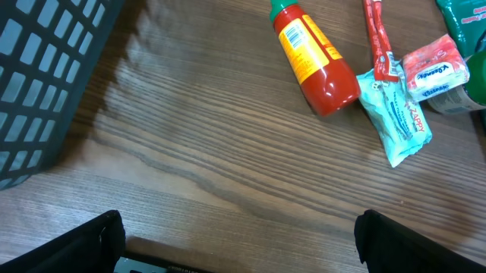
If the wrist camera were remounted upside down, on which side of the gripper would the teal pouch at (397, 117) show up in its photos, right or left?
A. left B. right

A.

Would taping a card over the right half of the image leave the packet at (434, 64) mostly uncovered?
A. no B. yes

A.

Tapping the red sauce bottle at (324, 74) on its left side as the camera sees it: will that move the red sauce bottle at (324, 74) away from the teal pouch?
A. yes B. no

B.

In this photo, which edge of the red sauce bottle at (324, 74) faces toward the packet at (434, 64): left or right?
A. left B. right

B.

